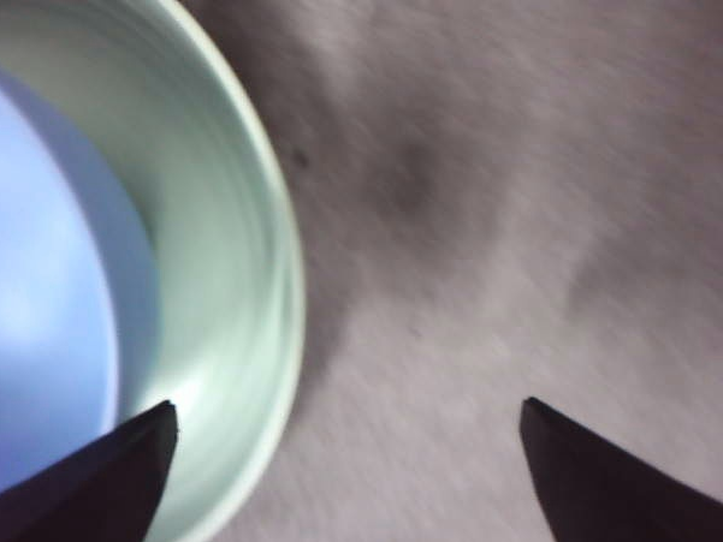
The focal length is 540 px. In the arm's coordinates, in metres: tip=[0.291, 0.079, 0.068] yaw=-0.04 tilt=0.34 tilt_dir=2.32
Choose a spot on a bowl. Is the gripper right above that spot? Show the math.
Bowl: at (130, 69)
Spot straight below the gripper: (385, 364)
Error right in the image: about -0.079 m
Error up in the image: about 0.088 m
Image right, in the arm's axes = (cos(yaw), sin(yaw)) = (cos(-0.04), sin(-0.04)) = (0.999, -0.040)
Image up, in the arm's axes = (-sin(yaw), cos(yaw)) = (0.040, 0.999)
Move = error right * image right + error up * image up = -0.079 * (0.999, -0.040) + 0.088 * (0.040, 0.999) = (-0.075, 0.091) m
Target = tip + move = (0.291, 0.079) + (-0.075, 0.091) = (0.216, 0.170) m
Length of the move = sqrt((-0.075)^2 + 0.091^2) = 0.118 m
Lined up (within 0.02 m)? 0.118 >= 0.02, so no
